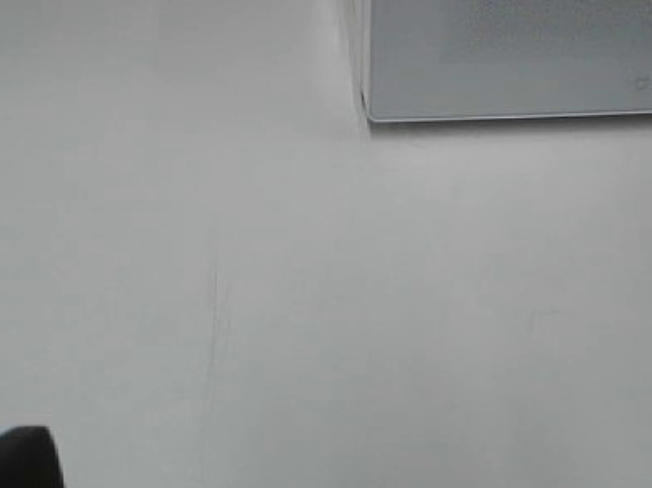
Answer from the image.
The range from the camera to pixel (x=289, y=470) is 0.380 m.
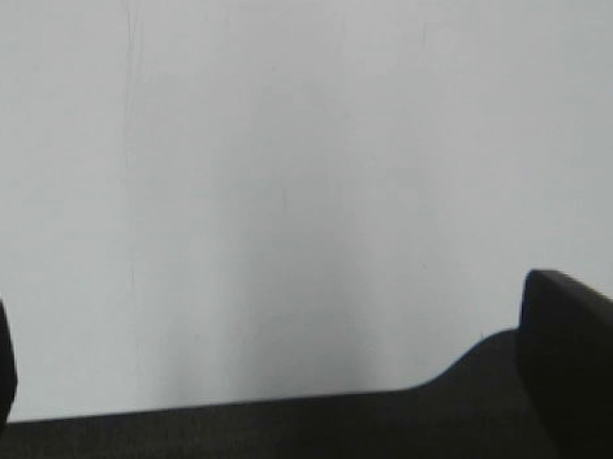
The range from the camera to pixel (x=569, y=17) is 0.381 m.
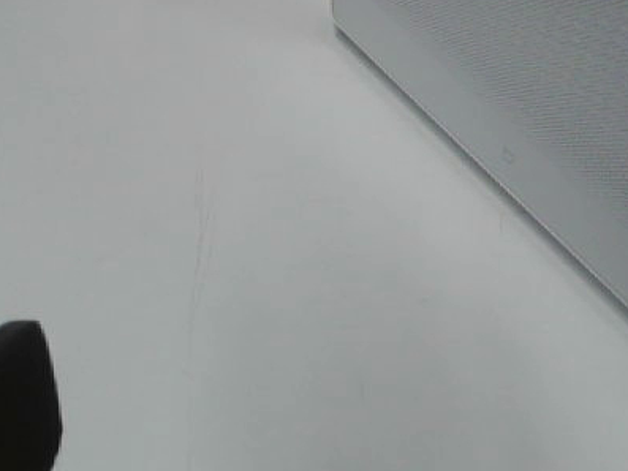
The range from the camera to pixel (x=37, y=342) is 0.121 m.
